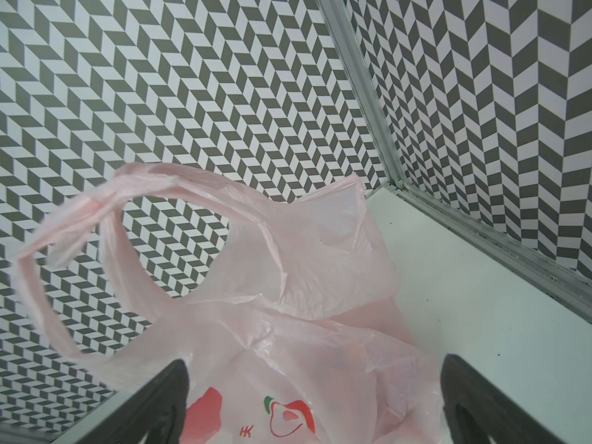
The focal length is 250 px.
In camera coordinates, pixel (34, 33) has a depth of 36 centimetres.
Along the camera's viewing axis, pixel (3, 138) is 39 centimetres out.
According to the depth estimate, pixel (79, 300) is 53 centimetres from the camera.
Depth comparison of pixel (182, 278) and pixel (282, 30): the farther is pixel (182, 278).
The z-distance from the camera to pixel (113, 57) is 39 centimetres.
